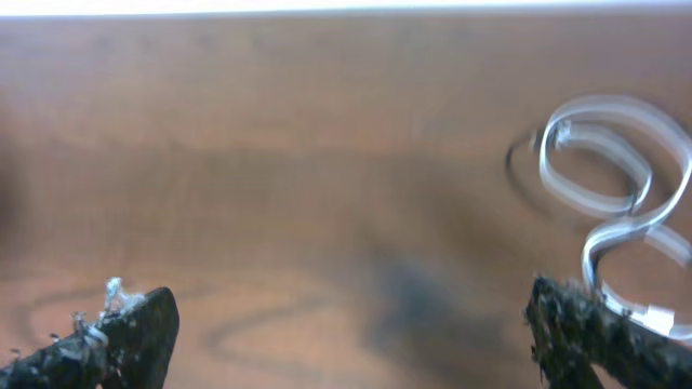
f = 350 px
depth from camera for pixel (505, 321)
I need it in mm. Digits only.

297

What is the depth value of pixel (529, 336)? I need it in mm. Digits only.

289

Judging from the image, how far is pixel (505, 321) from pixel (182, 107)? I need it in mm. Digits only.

470

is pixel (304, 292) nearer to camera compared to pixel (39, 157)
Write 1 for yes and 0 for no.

1

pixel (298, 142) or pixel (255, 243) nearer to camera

pixel (255, 243)

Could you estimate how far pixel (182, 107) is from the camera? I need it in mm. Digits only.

489

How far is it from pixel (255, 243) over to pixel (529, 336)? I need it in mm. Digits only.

262

